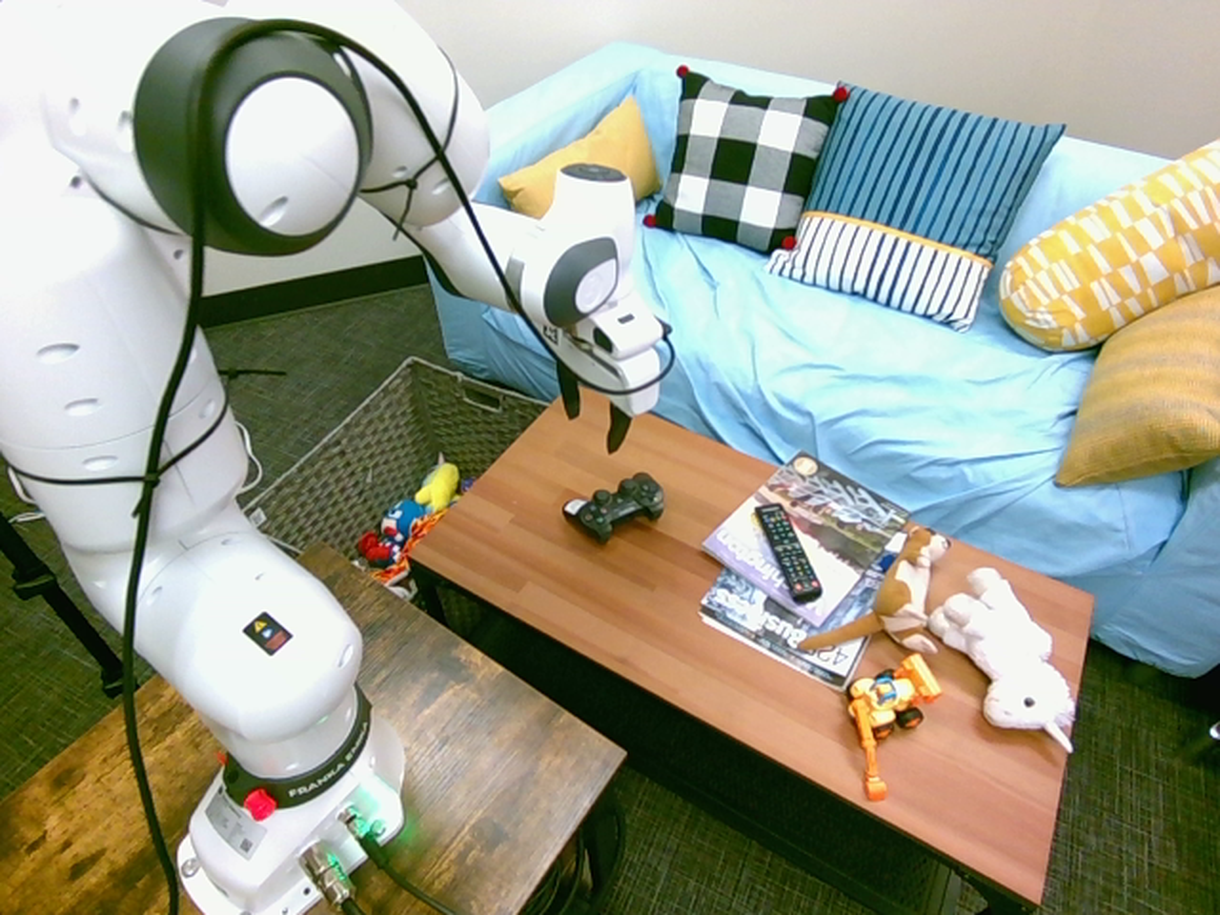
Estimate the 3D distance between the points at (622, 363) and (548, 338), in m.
0.165
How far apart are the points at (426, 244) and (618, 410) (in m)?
0.312
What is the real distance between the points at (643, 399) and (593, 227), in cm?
20.8
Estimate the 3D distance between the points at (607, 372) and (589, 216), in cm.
19.9
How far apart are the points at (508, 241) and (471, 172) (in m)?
0.209
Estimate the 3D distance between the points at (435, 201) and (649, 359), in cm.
37.4
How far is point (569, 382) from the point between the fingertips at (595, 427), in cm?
7.1
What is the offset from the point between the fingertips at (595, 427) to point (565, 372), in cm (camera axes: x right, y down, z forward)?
-3.9, -7.1, -2.4
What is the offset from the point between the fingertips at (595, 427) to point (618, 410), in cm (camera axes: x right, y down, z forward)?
2.9, -1.7, -9.1
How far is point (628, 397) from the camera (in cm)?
89.0
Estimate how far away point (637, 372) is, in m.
0.863
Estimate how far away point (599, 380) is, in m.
0.927
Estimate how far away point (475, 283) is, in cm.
77.8
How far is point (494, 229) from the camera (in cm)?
76.5
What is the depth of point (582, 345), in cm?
92.8
